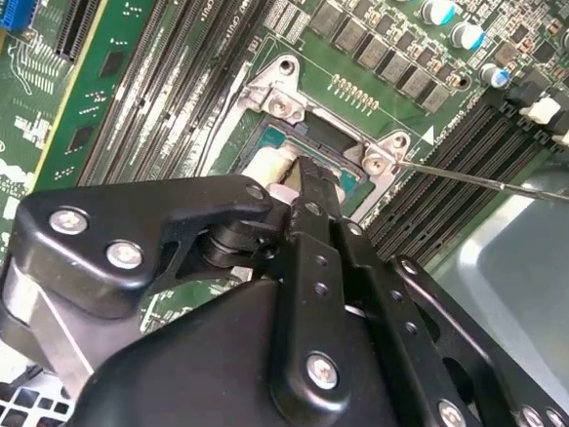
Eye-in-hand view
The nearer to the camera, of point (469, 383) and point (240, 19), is point (469, 383).
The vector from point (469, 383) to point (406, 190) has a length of 9.4 cm.
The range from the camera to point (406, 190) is 17.4 cm.
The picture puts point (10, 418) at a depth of 23.1 cm.
